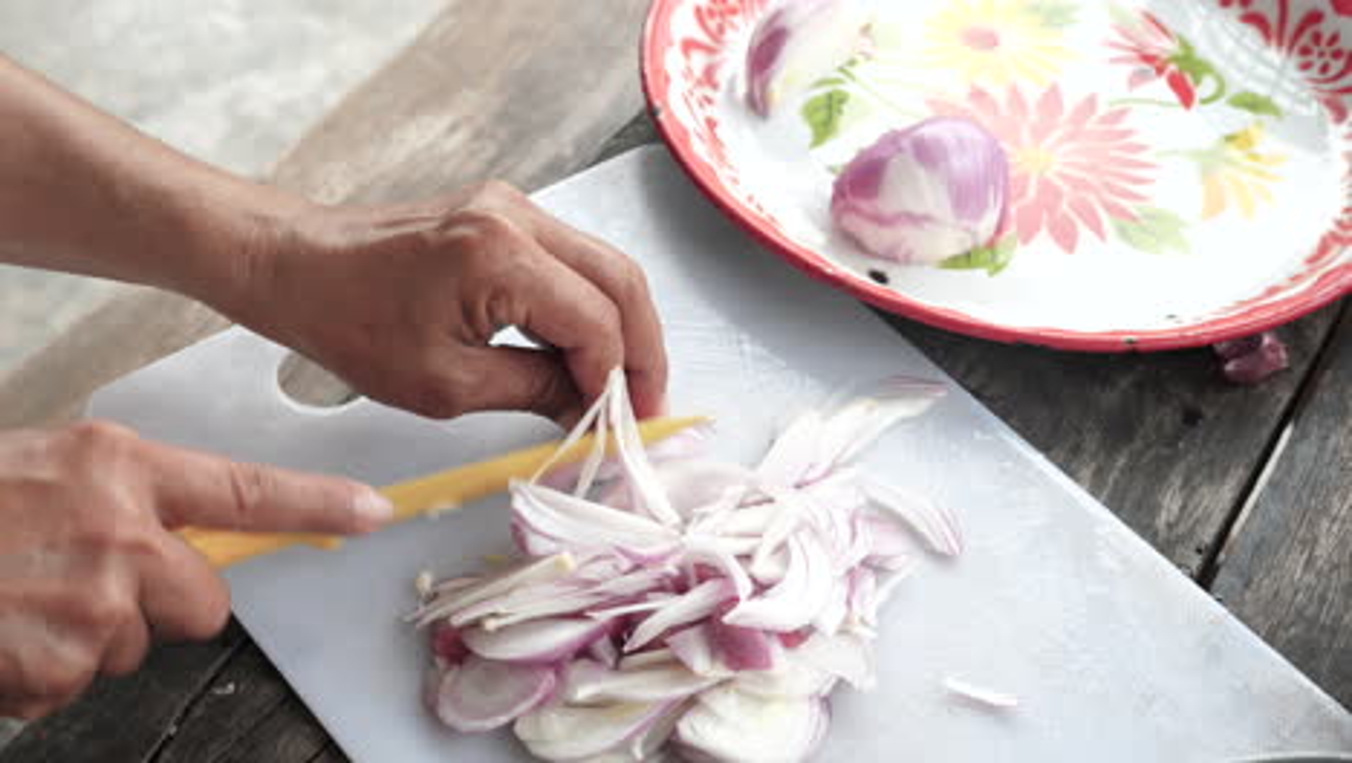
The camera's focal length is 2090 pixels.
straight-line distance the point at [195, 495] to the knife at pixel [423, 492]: 10.4 cm
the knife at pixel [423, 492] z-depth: 75.8 cm
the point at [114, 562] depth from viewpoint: 65.8 cm
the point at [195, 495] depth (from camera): 67.7 cm
